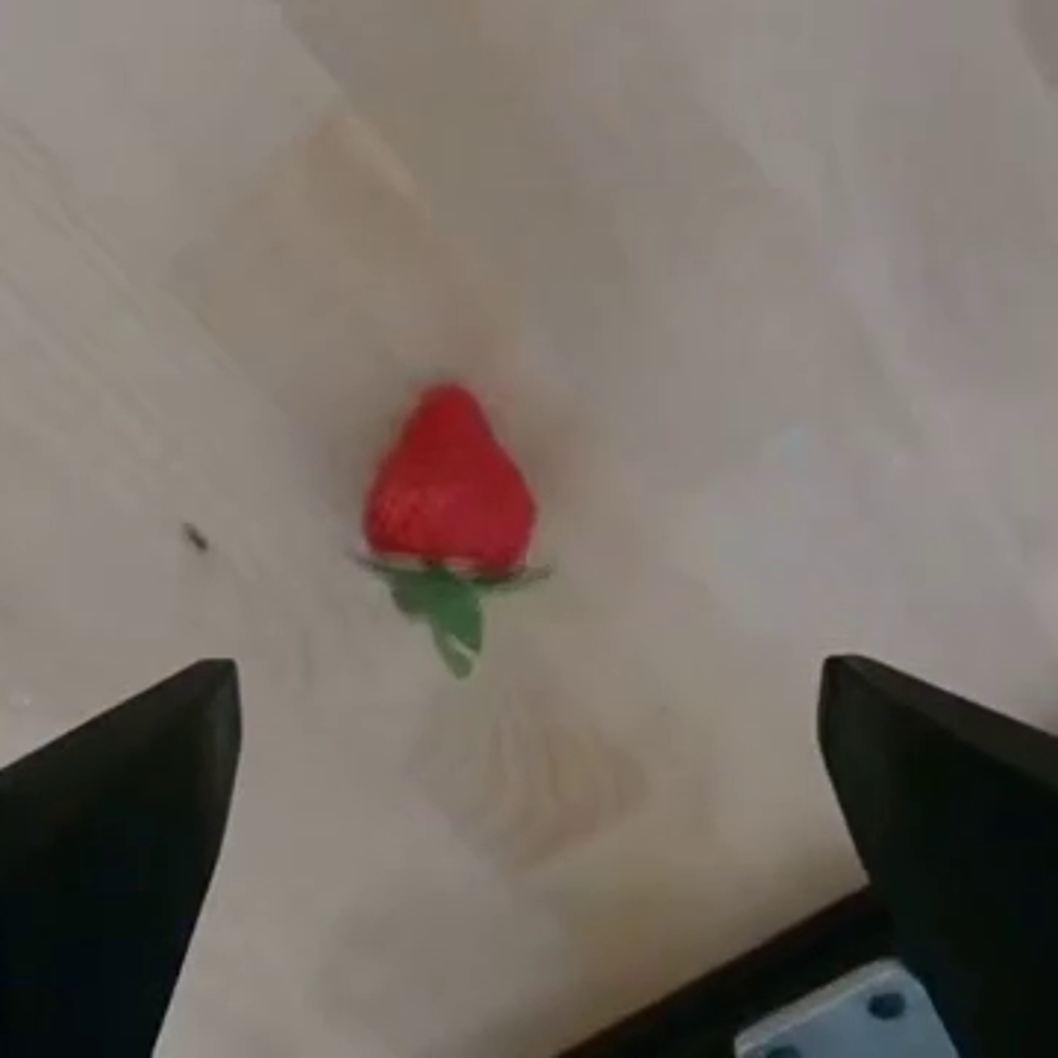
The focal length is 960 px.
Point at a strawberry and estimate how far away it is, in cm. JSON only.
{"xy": [448, 495], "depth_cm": 17.0}
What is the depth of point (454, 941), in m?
0.264
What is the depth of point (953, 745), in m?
0.081
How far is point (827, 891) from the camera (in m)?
0.261
